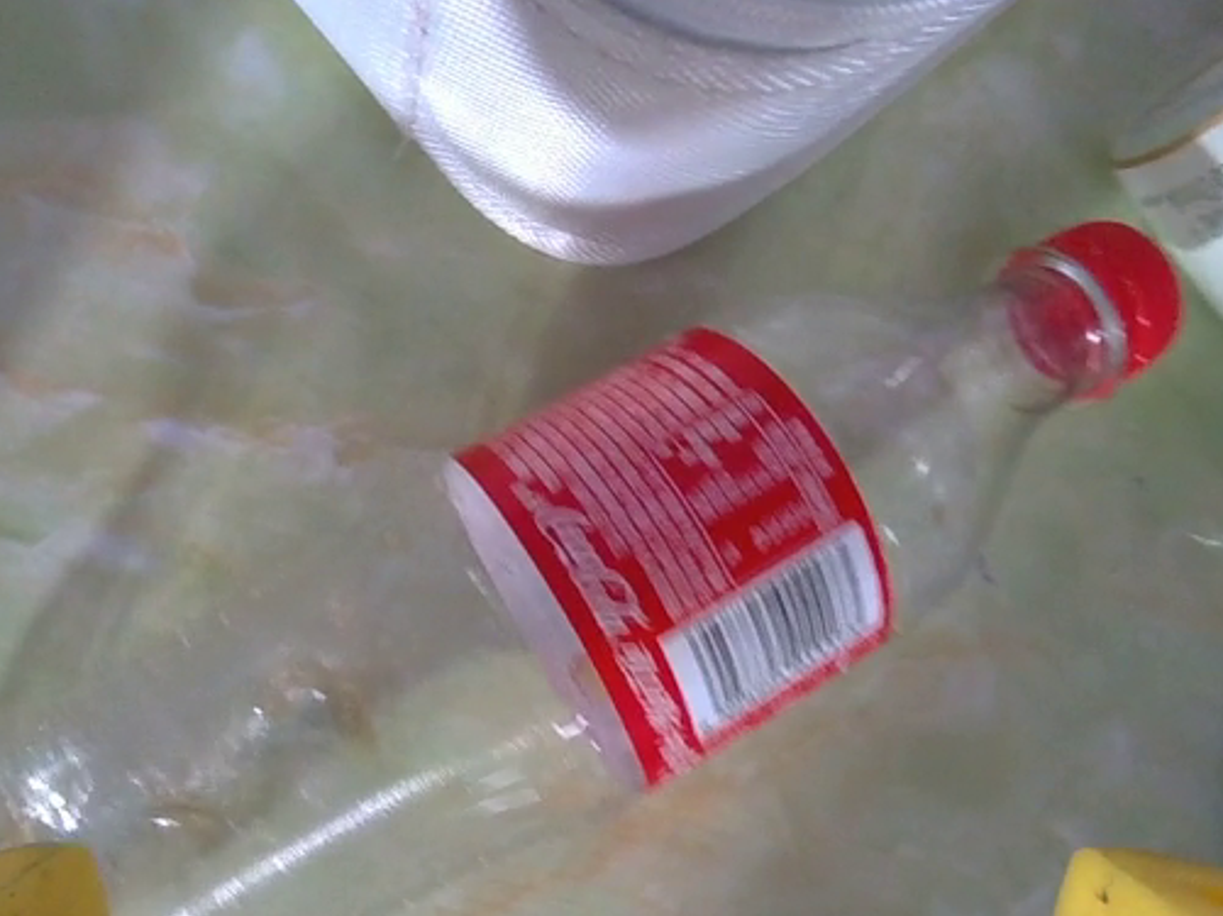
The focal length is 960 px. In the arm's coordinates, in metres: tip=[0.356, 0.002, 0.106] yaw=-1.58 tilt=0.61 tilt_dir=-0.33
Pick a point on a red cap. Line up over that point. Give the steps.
Red cap: pixel (1129, 265)
Going straight down, the gripper lands at: (476, 719)
Offset right in the image ≈ 0.109 m
Offset up in the image ≈ 0.084 m
Image right, in the arm's axes = (cos(yaw), sin(yaw)) = (cos(-1.58), sin(-1.58)) = (-0.009, -1.000)
Image up, in the arm's axes = (-sin(yaw), cos(yaw)) = (1.000, -0.009)
Move = offset right × image right + offset up × image up = 0.109 × (-0.009, -1.000) + 0.084 × (1.000, -0.009) = (0.083, -0.110) m
Target = tip + move = (0.356, 0.002) + (0.083, -0.110) = (0.439, -0.108) m
Length of the move = √(0.083² + (-0.110)²) = 0.138 m
Lined up before moving (within 0.02 m)? 0.138 ≥ 0.02, so no
